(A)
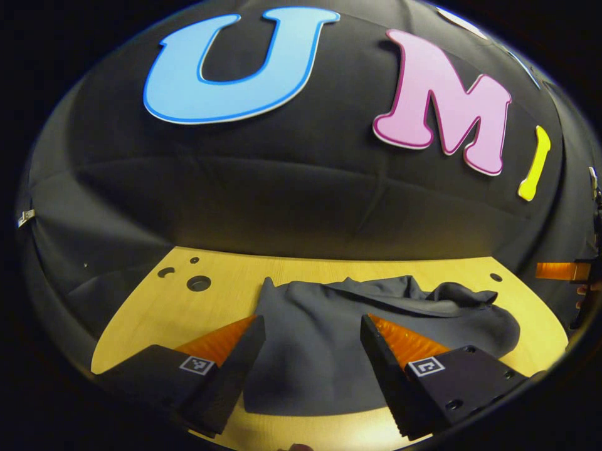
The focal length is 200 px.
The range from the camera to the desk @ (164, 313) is 25.7 cm.
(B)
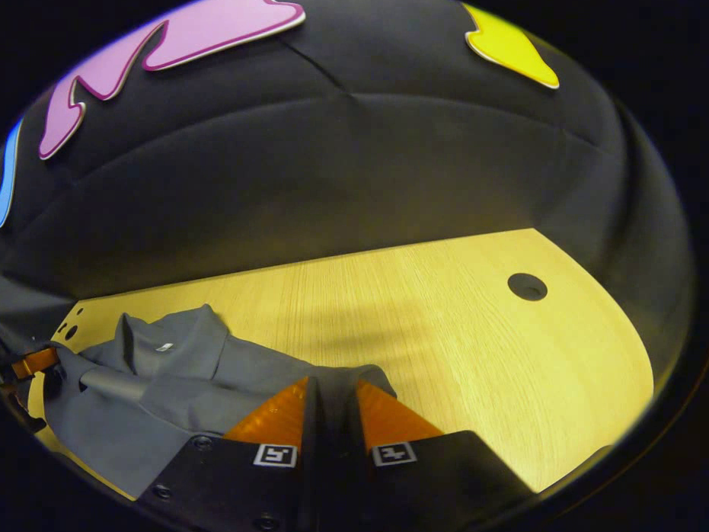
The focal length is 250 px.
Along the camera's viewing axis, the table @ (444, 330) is 20.2 cm out.
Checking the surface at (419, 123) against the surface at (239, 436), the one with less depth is the surface at (239, 436).
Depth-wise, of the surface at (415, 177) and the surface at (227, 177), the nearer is the surface at (227, 177).
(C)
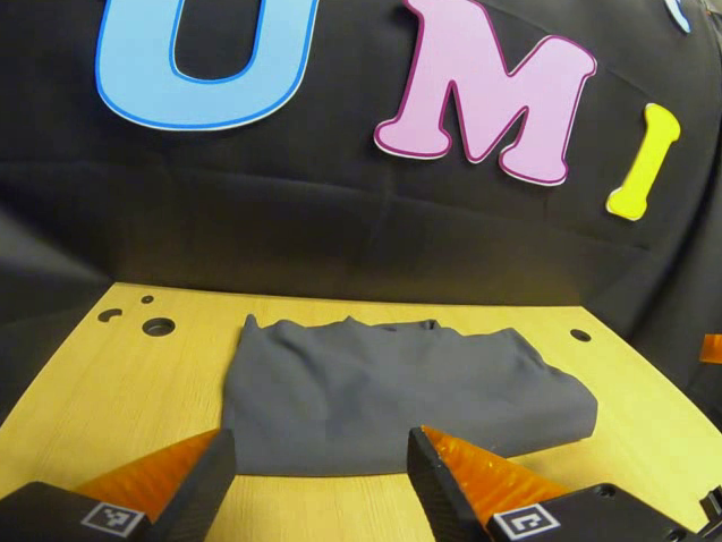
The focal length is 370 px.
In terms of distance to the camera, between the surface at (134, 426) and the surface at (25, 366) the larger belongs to the surface at (25, 366).
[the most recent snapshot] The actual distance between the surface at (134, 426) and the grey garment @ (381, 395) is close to 29.3 cm.
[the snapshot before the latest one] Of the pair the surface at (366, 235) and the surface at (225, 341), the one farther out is the surface at (366, 235).
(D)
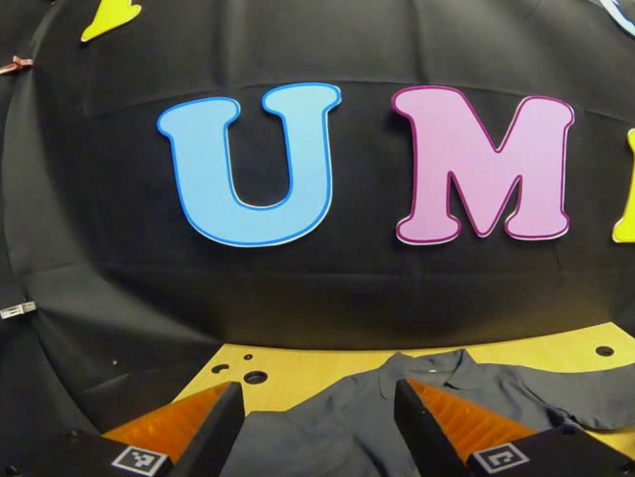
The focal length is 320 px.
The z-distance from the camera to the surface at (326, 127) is 48.1 cm.
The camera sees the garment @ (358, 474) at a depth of 31.4 cm.
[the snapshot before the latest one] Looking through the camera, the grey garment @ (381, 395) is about 42.1 cm away.
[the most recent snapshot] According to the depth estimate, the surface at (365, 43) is 42.6 cm from the camera.
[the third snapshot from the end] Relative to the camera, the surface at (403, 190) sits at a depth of 25.8 cm.
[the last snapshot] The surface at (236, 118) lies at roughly 48.1 cm from the camera.
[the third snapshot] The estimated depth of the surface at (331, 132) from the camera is 44.4 cm.
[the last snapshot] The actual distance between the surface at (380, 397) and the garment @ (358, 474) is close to 20.1 cm.
